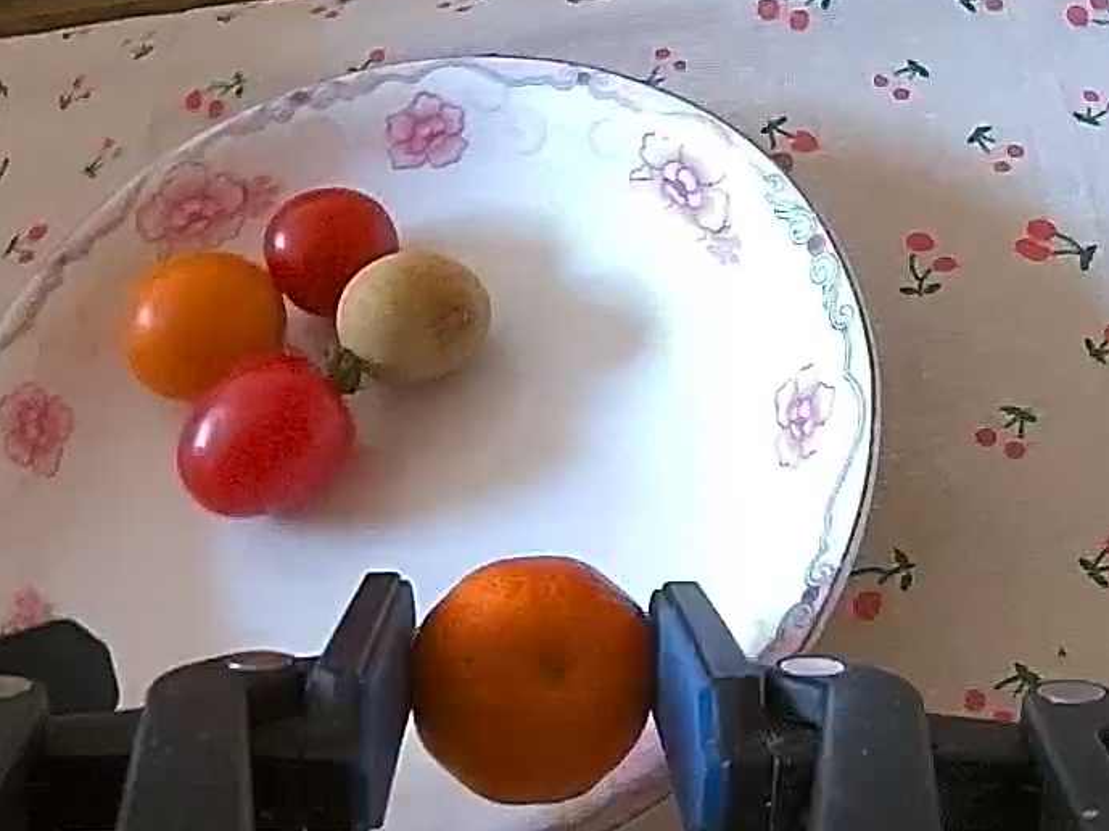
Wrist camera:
If the wrist camera were aimed at the brown fruit at column 414, row 314, which way should it pan to aim at the orange fruit at column 205, row 322, left or right?
1: left
2: right
Answer: 1
Which direction would be a mistaken instruction for sliding from the brown fruit at column 414, row 314 over to the orange fruit at column 205, row 322 in this image, right or left?
1: right
2: left
Answer: 1
